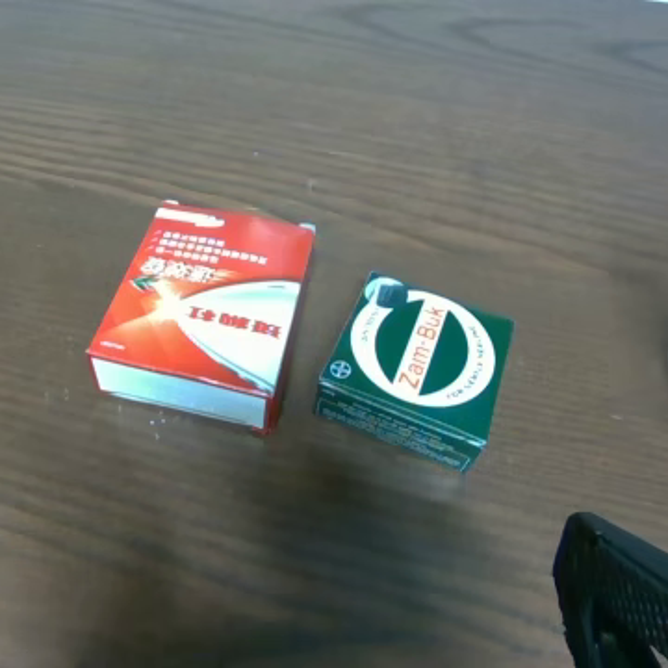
Please say distance from gripper finger tip until the dark green ointment box at (414,364). (Unit: millimeters) Format: JSON

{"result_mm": 146}

How far off is the red box at (188,349) from whoever took this picture, in millimeters? Format: JSON

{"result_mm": 223}

Is the gripper lined up with the red box at (188,349) to within 17 mm? Format: JSON

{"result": false}

